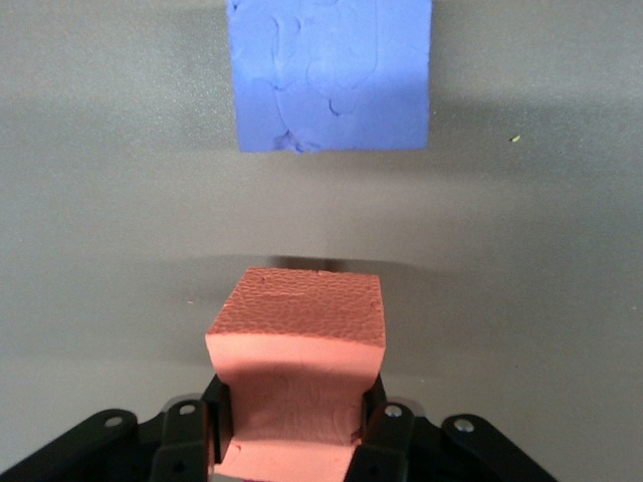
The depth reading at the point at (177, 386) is 23 cm.
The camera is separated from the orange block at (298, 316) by 14 cm.
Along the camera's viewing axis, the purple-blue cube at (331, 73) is 12 cm out.
